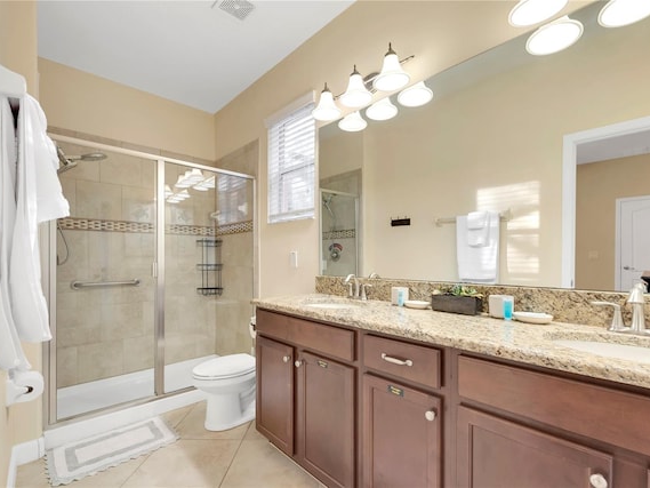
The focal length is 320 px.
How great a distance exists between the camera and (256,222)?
290 cm

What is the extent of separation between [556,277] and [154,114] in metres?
3.46

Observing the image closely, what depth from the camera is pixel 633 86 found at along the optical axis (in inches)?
43.4

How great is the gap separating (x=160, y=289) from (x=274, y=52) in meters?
2.13

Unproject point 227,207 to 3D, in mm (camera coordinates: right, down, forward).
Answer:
(-971, -368, 3195)

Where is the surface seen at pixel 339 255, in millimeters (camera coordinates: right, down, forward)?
(105, 78, 2160)

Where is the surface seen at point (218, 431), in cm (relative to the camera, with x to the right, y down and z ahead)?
(-70, 123, 209)

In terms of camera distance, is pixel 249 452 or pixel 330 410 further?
pixel 249 452

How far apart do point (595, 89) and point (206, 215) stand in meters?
3.05

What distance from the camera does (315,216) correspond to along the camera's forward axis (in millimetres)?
2293

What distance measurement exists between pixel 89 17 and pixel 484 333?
117 inches

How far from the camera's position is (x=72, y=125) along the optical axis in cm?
267

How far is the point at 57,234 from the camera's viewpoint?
227 centimetres

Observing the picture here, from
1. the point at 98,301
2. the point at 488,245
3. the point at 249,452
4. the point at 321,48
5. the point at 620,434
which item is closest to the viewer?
the point at 620,434

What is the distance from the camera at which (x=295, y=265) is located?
8.09 ft

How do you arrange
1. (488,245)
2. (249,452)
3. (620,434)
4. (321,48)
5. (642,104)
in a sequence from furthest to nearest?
(321,48)
(249,452)
(488,245)
(642,104)
(620,434)

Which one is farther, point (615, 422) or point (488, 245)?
point (488, 245)

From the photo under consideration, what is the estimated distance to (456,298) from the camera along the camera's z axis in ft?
4.68

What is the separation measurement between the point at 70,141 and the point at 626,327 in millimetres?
3232

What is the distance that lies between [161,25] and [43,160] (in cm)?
163

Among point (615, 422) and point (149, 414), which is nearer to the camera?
point (615, 422)

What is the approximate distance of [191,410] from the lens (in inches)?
95.5

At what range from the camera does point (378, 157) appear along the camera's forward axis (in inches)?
76.2
